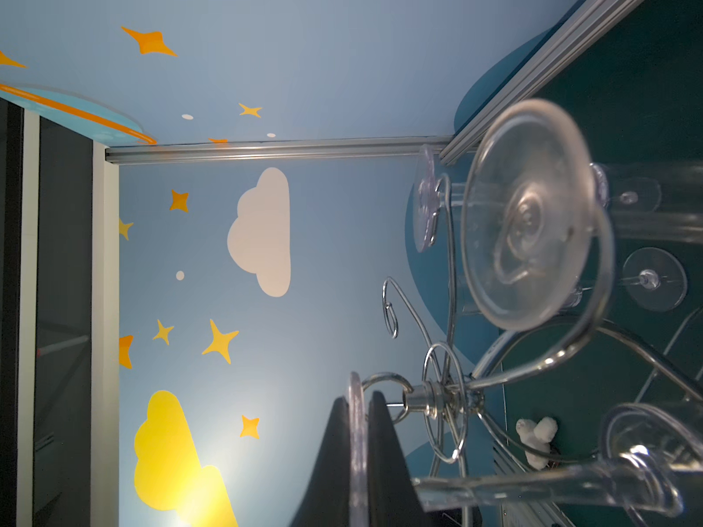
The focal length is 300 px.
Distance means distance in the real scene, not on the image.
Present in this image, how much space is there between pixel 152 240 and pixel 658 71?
97.4cm

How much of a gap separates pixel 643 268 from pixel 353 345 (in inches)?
22.70

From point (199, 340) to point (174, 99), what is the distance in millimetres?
521

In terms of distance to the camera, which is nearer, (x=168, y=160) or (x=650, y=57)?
(x=650, y=57)

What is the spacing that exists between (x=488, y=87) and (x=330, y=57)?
12.18 inches

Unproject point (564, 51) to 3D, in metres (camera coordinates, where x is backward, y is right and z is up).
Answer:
(-0.356, 0.271, 0.253)

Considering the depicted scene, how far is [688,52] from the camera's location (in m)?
0.294

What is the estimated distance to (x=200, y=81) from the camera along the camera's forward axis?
0.467 metres

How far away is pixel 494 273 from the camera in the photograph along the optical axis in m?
0.113

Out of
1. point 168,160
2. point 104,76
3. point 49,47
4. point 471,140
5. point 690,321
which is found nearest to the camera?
point 690,321

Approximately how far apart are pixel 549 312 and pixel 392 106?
592mm

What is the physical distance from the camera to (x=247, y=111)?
1.885ft

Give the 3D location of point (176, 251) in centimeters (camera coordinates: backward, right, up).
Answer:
(-75.6, -44.8, 3.2)

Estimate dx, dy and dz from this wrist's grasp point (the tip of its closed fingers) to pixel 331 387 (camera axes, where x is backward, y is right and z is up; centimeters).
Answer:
(-67.8, -4.9, -24.8)

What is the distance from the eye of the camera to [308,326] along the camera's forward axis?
0.773m

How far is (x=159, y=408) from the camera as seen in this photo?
2.488 ft

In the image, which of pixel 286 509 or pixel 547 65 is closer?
pixel 547 65

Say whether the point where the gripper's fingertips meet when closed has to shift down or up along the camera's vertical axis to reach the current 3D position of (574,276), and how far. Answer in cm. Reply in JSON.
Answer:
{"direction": "up", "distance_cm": 4.0}

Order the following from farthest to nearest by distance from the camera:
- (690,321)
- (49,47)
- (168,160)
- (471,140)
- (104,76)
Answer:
(168,160)
(471,140)
(104,76)
(49,47)
(690,321)

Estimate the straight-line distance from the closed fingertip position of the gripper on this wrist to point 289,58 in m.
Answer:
0.475

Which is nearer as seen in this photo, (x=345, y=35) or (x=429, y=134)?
(x=345, y=35)

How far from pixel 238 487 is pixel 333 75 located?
35.20 inches

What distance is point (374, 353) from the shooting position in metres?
0.781

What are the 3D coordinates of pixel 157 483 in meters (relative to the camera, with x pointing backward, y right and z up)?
(-0.760, -0.471, -0.497)

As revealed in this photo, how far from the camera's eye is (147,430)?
0.758m

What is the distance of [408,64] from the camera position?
17.95 inches

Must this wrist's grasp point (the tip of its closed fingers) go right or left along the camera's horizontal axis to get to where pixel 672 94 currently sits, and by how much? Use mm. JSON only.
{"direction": "right", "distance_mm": 357}
